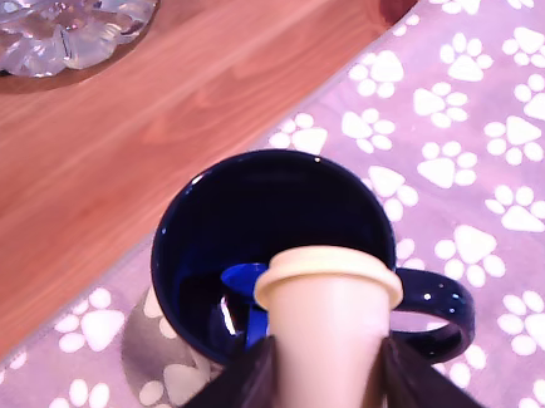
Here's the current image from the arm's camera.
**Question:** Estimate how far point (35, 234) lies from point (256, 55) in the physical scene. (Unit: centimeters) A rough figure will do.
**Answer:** My estimate is 16 cm.

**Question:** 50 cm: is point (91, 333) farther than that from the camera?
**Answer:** no

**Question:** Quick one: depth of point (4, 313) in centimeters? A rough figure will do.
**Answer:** The camera is 28 cm from point (4, 313).

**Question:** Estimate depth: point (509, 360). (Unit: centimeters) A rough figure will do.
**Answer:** Close to 26 cm.

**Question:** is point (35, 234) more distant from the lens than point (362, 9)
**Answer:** no

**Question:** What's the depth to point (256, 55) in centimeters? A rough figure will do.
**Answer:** Estimated at 35 cm.

